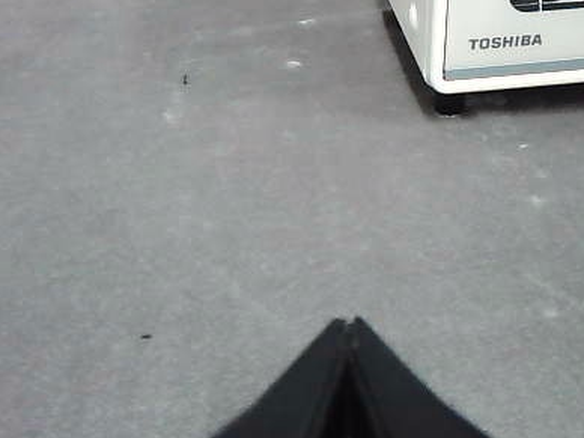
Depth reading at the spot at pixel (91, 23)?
57.1 cm

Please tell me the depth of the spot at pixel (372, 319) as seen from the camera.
28.1 cm

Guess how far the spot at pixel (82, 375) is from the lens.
27.1 cm

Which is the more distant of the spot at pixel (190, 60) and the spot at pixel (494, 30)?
the spot at pixel (190, 60)

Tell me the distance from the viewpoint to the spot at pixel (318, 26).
53.7 cm

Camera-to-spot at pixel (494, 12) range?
35.6 cm

